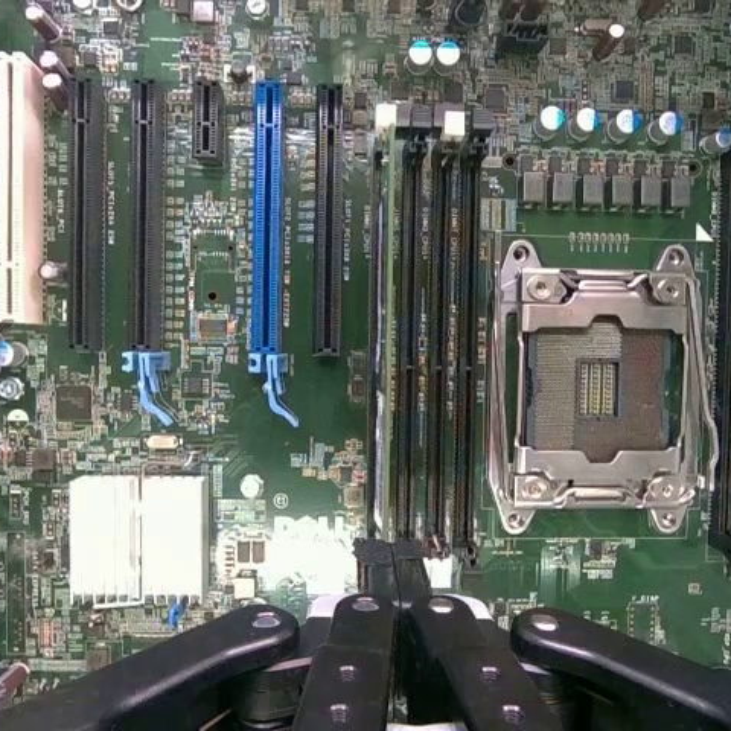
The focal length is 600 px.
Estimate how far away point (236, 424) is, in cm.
20.8
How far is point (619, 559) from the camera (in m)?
0.215
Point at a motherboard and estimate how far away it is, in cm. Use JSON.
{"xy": [463, 277], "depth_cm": 20.8}
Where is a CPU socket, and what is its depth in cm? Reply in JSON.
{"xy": [599, 419], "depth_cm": 21.1}
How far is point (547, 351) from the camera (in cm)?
20.9
